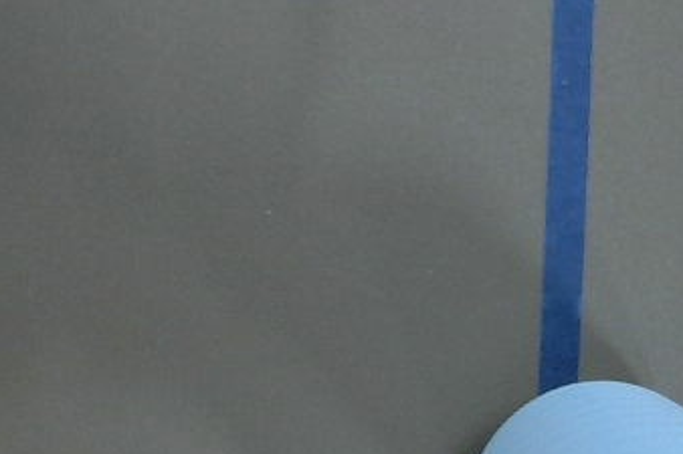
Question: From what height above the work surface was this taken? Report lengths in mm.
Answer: ~206 millimeters

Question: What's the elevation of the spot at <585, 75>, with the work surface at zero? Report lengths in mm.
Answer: ~0 millimeters

